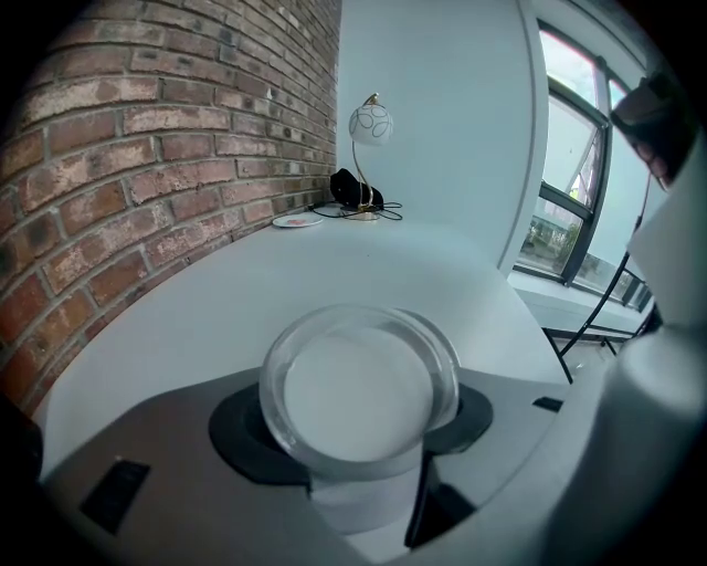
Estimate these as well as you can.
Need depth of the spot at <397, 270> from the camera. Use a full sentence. The spot at <397, 270> sits 26.3 centimetres from the camera.
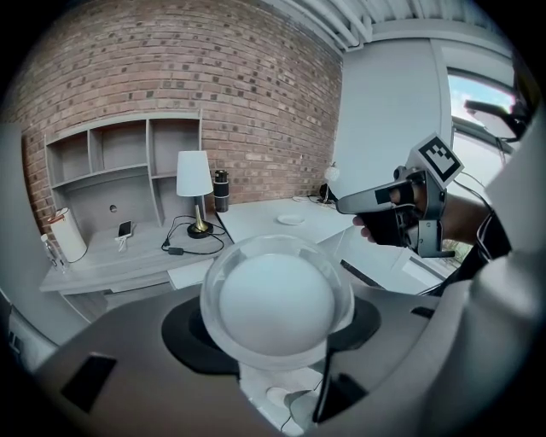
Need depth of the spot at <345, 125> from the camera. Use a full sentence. The spot at <345, 125> sits 114.4 centimetres from the camera.
